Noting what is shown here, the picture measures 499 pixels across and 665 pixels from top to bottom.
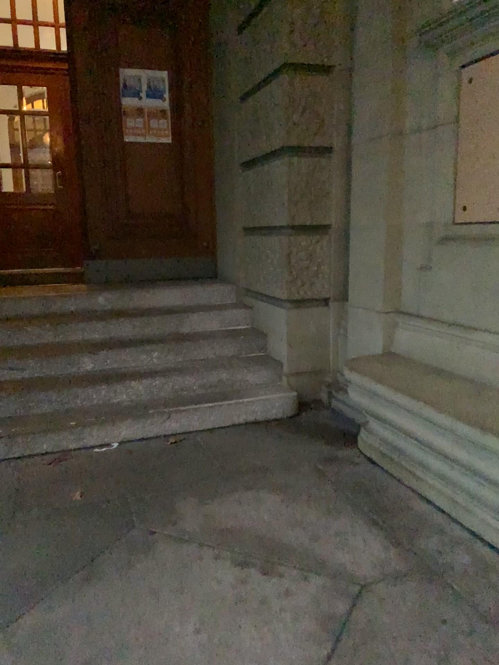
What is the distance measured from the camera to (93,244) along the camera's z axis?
16.1ft

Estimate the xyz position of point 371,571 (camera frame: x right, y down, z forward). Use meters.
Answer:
(0.45, 0.89, 1.99)

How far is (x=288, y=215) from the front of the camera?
3.76 metres

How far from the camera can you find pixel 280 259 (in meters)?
3.88

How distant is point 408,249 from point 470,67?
3.27ft

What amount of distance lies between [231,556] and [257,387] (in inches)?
69.4

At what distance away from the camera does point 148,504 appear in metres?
2.54

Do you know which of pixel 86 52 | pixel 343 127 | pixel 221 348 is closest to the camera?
pixel 343 127

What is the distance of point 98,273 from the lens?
4.94 meters

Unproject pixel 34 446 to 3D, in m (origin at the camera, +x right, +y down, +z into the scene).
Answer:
(-1.23, 0.70, 3.15)

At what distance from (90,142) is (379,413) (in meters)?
3.49

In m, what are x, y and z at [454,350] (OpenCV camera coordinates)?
(1.05, 0.13, 2.81)

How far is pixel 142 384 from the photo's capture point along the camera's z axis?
3.71m

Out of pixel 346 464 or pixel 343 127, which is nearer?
pixel 346 464

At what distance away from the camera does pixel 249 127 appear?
414 cm

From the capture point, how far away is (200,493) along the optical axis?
2627 mm

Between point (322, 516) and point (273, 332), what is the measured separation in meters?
1.91

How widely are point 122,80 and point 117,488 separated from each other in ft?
12.0

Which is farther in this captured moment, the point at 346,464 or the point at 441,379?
the point at 346,464

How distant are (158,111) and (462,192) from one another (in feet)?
10.3

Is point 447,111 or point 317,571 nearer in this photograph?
point 317,571

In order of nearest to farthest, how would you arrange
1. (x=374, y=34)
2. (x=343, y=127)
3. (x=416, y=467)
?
(x=416, y=467) < (x=374, y=34) < (x=343, y=127)

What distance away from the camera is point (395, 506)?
2447mm
